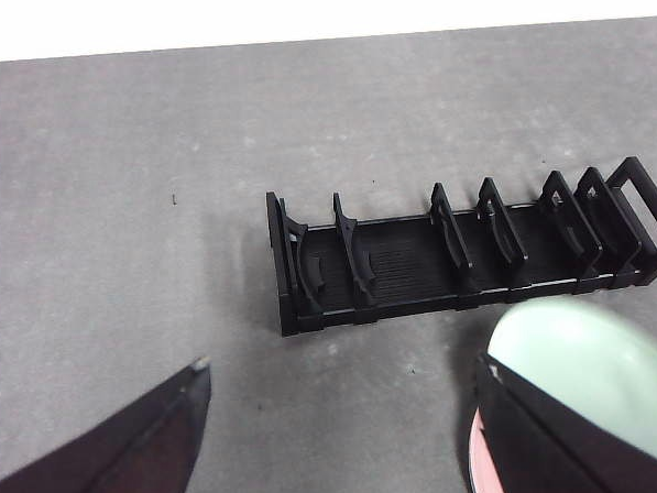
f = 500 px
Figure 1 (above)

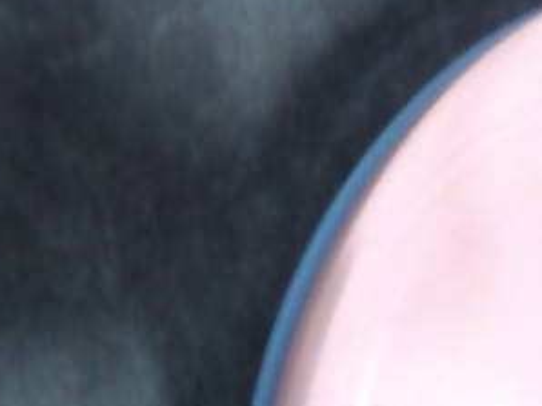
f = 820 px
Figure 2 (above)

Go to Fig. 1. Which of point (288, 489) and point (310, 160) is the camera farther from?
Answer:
Point (310, 160)
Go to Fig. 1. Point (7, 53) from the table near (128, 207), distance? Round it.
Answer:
33 cm
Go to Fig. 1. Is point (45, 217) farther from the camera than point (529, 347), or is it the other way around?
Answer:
Point (45, 217)
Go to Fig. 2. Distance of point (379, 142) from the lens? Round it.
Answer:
15 cm
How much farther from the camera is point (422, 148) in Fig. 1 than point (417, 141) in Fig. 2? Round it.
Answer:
49 cm
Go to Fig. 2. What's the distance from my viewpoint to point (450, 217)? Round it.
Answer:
15 cm
